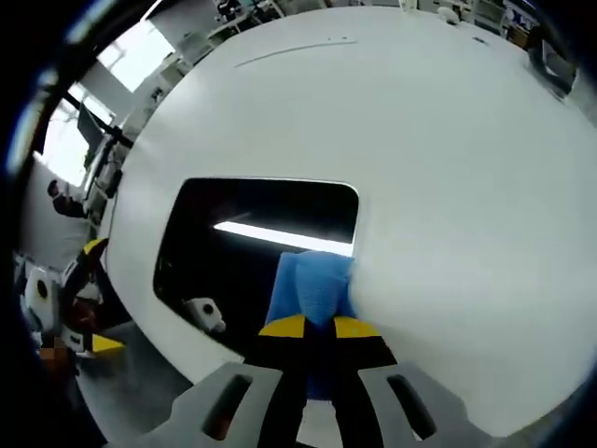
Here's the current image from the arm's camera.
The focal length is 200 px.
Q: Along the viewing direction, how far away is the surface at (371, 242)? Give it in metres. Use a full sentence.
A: The surface at (371, 242) is at a depth of 0.139 metres.
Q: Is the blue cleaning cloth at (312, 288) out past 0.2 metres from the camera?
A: No
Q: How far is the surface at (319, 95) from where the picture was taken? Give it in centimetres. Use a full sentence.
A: The camera sees the surface at (319, 95) at a depth of 20.6 centimetres.
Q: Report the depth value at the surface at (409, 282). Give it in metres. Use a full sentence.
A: The surface at (409, 282) appears at a camera distance of 0.123 metres.
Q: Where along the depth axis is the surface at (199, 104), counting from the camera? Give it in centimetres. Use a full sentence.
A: In camera coordinates, the surface at (199, 104) has a depth of 31.5 centimetres.
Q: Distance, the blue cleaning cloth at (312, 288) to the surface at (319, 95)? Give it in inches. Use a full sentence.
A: The straight-line distance between the blue cleaning cloth at (312, 288) and the surface at (319, 95) is 8.8 inches.
